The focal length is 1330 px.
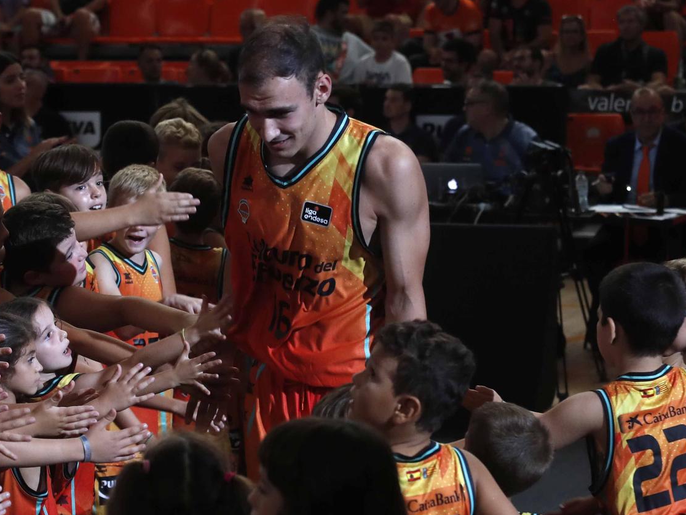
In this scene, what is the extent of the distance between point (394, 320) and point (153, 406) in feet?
3.10

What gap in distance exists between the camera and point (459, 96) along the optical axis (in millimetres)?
10691

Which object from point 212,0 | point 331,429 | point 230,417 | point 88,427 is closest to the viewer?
point 331,429

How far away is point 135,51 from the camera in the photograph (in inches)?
581

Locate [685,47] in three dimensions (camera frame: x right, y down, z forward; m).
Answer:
(3.33, -2.04, 13.26)

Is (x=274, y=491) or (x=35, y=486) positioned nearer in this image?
(x=274, y=491)

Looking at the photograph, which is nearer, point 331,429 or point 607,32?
point 331,429

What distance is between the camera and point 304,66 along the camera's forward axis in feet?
12.1

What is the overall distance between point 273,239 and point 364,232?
0.27m

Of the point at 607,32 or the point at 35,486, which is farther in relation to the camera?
the point at 607,32

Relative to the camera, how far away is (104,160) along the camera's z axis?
637 cm

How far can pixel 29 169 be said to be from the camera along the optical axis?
7.03m

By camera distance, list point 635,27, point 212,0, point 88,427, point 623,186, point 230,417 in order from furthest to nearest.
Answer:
point 212,0, point 635,27, point 623,186, point 230,417, point 88,427

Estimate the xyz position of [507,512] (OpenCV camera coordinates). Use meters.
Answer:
(0.37, 0.58, 3.02)

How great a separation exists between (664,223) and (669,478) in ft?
19.1

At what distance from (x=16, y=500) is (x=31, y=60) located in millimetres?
8847

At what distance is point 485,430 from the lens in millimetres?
3330

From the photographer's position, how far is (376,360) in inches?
119

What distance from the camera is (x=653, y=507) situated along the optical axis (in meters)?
3.56

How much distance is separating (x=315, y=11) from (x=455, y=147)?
4.39 meters

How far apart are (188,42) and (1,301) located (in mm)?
10615

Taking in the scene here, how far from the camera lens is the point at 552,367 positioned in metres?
7.31

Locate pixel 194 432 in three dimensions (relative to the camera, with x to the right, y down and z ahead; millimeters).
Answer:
(-303, 358, 2702)
